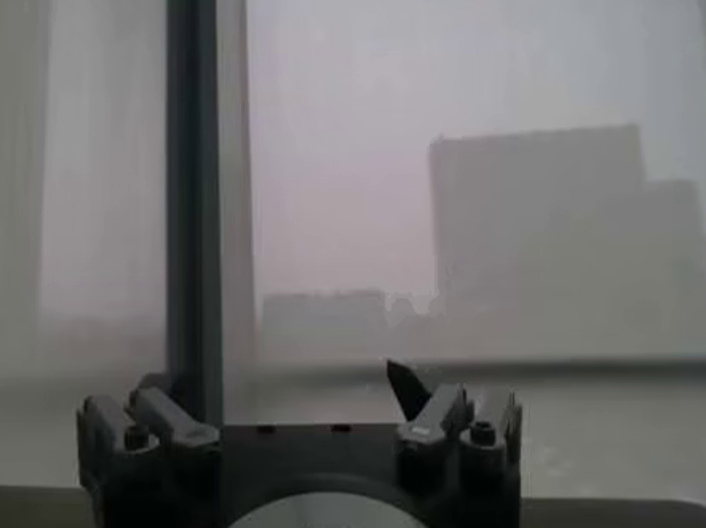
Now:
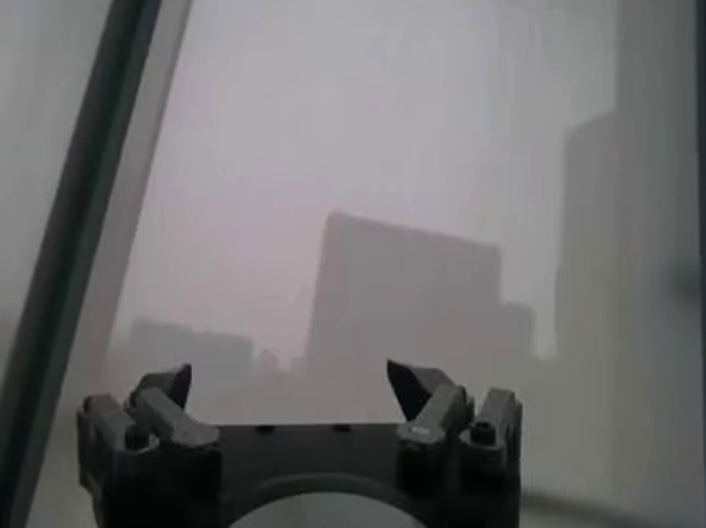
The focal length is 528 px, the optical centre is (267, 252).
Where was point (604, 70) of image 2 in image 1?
out of view
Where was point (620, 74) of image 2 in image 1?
out of view
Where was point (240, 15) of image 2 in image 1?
out of view
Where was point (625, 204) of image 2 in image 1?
out of view
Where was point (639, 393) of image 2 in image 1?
out of view
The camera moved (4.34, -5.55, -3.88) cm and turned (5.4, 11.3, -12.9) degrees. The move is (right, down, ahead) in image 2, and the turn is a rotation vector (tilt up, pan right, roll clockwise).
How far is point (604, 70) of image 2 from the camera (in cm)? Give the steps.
In image 1: out of view, so can't triangulate
Depth by eye ≈ 121.1 cm
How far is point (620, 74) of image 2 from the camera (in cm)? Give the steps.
In image 1: out of view, so can't triangulate
Depth by eye ≈ 121.4 cm
